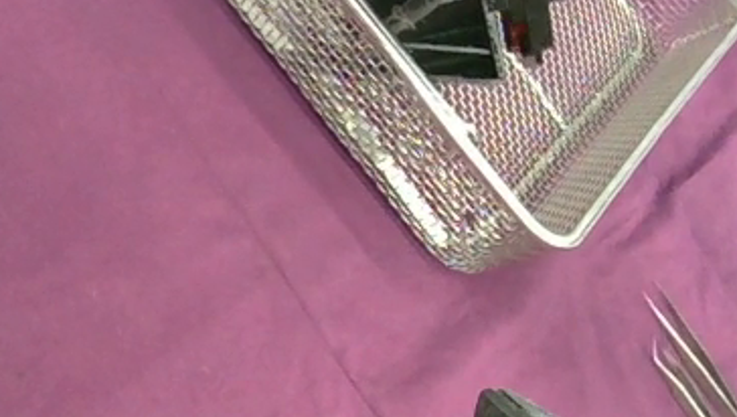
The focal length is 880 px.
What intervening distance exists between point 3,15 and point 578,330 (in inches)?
13.79

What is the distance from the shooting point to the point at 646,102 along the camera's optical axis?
0.59 metres

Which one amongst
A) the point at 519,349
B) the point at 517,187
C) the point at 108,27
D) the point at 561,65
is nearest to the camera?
the point at 108,27

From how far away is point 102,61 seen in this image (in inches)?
15.53

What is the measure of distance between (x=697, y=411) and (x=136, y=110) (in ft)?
1.25

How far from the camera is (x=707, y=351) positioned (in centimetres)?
58.8

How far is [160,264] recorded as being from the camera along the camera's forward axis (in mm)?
370

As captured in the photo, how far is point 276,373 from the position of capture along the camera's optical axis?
0.38 m

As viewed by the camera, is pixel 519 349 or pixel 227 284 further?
pixel 519 349

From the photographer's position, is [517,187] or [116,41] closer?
[116,41]

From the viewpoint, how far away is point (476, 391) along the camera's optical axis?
451 millimetres

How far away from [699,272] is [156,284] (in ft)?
1.29

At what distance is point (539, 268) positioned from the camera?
51.8 centimetres

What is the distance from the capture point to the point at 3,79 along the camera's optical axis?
0.36m

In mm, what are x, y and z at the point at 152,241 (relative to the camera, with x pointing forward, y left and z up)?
(373, 94, -14)

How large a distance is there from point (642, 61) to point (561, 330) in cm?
25.2

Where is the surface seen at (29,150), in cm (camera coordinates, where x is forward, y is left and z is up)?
(35.4, 14.2, 2.5)

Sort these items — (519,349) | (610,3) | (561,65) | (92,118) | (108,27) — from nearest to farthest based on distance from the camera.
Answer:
(92,118) → (108,27) → (519,349) → (561,65) → (610,3)

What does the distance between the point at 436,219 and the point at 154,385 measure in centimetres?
17.0

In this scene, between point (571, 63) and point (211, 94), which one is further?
point (571, 63)

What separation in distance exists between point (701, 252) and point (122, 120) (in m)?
0.41

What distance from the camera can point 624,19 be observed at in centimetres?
68.3

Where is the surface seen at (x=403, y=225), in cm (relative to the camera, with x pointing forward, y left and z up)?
(46.8, -1.6, -1.0)
